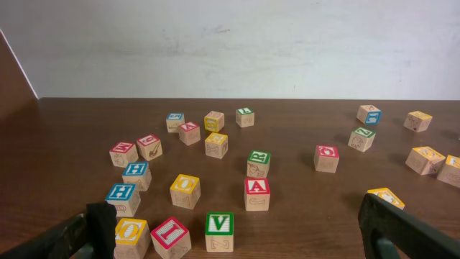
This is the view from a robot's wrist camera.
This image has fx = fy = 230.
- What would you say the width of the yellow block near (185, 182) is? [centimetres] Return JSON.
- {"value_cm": 3.0}
